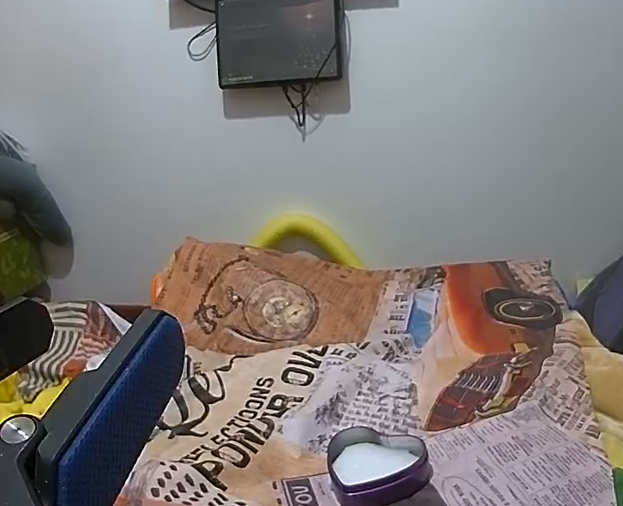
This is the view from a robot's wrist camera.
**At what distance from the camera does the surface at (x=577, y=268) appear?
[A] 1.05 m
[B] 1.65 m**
B

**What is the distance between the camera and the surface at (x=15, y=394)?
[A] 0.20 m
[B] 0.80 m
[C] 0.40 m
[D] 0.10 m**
B

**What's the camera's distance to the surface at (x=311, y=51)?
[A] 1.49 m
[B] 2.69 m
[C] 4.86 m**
A

